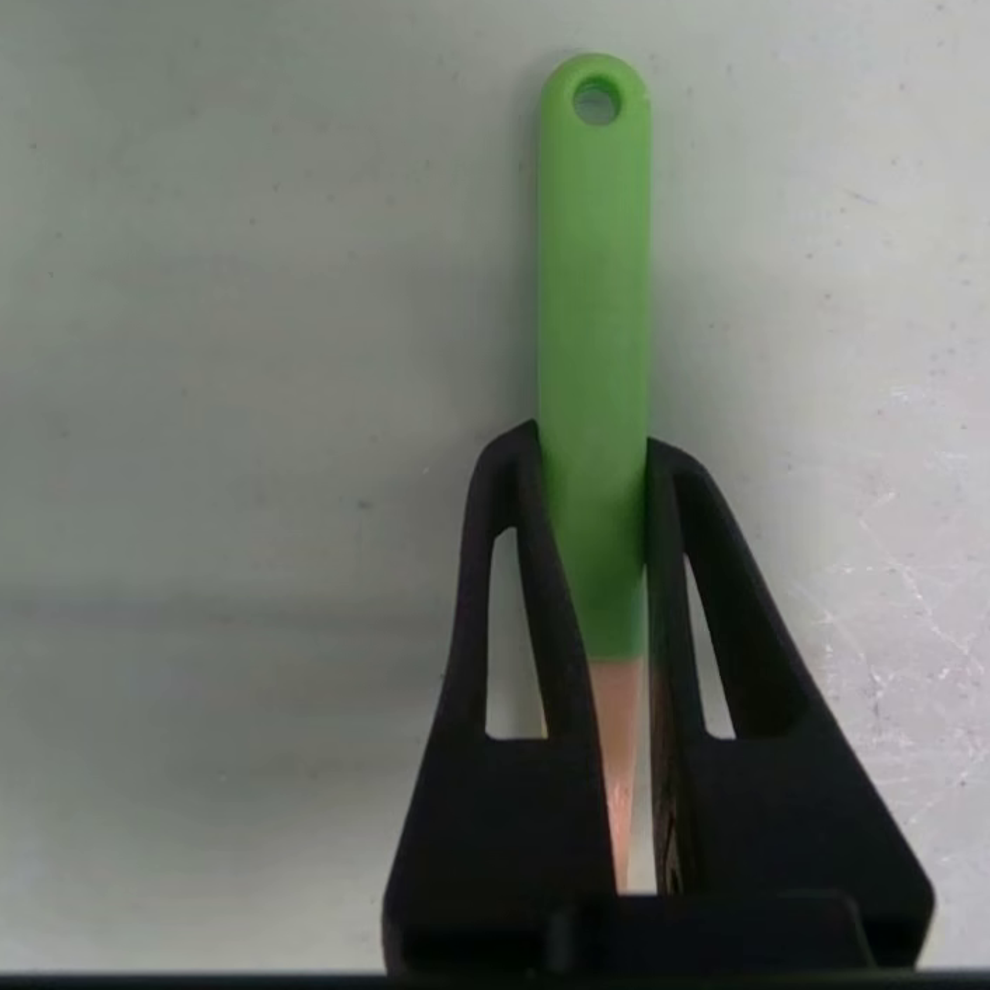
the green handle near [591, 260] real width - 14 millimetres
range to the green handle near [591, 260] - 111 millimetres
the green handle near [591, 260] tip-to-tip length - 76 millimetres
